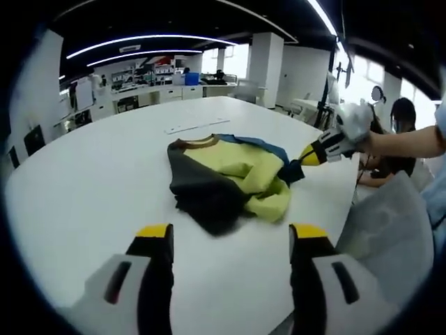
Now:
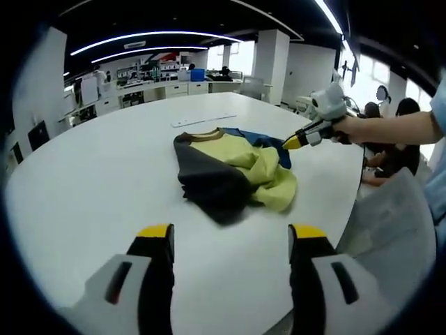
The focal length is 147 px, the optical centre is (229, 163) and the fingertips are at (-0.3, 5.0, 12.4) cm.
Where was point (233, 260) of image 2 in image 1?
[227, 271]
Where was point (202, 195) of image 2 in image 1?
[195, 206]
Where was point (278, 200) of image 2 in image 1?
[271, 210]
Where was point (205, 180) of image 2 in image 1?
[198, 190]
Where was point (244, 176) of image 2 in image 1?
[237, 186]
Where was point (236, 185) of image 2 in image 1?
[229, 196]
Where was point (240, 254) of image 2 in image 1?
[234, 264]
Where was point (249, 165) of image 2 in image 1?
[242, 174]
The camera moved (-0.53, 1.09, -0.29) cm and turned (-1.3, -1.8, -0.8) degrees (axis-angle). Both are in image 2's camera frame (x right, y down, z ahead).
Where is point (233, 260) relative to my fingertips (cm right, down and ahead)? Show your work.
Same point in image 1: (227, 271)
Lens distortion: too large to triangulate
Depth ≈ 16.6 cm
Right of the camera ≈ 0.5 cm
Down from the camera ≈ 12.9 cm
From the fingertips = (right, down, depth) - fingertips = (0.5, 12.9, 16.6) - (-0.3, 5.0, 12.4) = (0.8, 7.9, 4.2) cm
Would the fingertips close on that exact spot? no
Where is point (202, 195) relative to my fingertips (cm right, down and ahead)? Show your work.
Same point in image 1: (195, 206)
Lens distortion: small
Without the rotation = (195, 206) rotated by (1.3, 1.8, 0.8) degrees = (199, 202)
Disparity in y = 202 - 195 = 7 px, too small to triangulate
Depth ≈ 23.3 cm
Right of the camera ≈ -4.4 cm
Down from the camera ≈ 5.2 cm
From the fingertips = (right, down, depth) - fingertips = (-4.4, 5.2, 23.3) - (-0.3, 5.0, 12.4) = (-4.1, 0.2, 10.9) cm
Would the fingertips close on that exact spot? no
